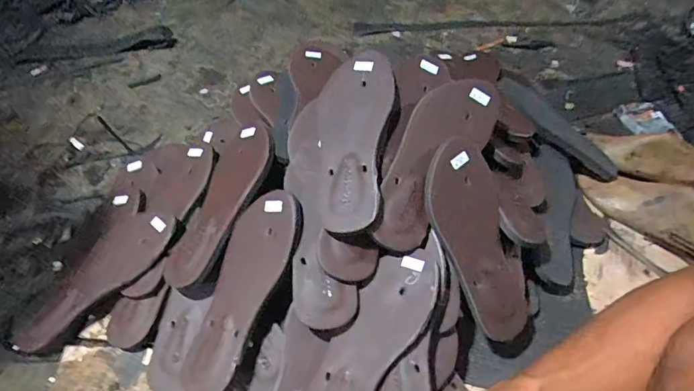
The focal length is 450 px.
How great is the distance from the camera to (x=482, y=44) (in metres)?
1.115

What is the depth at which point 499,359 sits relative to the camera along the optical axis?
57.4 cm

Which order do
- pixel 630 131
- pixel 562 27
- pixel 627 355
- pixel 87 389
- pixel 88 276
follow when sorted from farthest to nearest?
pixel 562 27 > pixel 630 131 > pixel 88 276 > pixel 87 389 > pixel 627 355

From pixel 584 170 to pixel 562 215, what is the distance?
11.2cm

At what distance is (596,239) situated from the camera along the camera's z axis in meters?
0.685

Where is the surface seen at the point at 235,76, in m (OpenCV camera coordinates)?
(-0.229, -0.243, 0.925)

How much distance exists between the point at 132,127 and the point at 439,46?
2.363 ft

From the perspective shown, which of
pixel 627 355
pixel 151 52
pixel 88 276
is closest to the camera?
pixel 627 355

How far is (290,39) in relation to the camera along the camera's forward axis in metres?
0.939

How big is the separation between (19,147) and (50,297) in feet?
1.072

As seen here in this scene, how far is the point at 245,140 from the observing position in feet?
2.045

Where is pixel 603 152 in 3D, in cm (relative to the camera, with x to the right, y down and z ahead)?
(44.1, -7.4, 77.5)

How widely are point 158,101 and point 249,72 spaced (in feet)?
0.628

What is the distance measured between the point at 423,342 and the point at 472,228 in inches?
5.68

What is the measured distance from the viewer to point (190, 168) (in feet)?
2.489

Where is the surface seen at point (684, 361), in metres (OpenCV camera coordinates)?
(0.167, 0.082, 0.223)

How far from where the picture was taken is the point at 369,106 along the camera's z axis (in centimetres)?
55.9

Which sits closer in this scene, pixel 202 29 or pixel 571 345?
pixel 571 345

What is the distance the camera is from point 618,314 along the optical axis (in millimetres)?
374

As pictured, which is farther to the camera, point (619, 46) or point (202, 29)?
point (619, 46)

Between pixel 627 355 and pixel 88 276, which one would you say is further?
pixel 88 276

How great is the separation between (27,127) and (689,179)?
3.780 feet

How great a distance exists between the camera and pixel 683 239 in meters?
0.660
